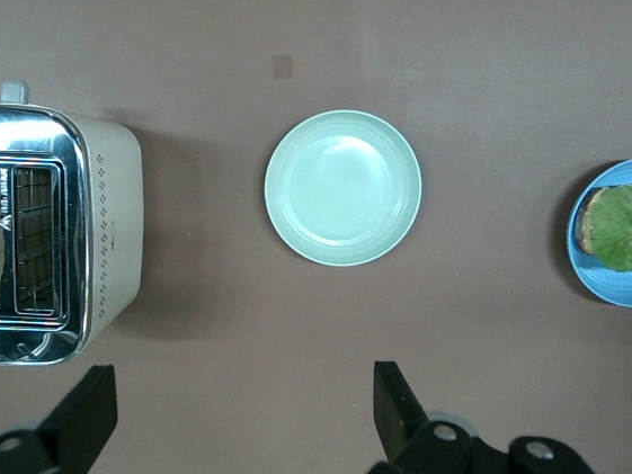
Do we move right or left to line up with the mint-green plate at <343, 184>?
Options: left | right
right
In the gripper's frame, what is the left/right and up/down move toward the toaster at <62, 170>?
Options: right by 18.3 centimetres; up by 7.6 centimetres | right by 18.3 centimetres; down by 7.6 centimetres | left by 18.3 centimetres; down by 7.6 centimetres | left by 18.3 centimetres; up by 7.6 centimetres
left by 18.3 centimetres; up by 7.6 centimetres
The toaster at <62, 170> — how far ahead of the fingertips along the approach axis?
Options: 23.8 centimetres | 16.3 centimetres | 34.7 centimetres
23.8 centimetres
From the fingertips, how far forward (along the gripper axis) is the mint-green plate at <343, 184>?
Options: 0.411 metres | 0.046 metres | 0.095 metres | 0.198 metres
0.411 metres
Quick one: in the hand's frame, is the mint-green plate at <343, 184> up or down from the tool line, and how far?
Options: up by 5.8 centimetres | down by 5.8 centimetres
up by 5.8 centimetres
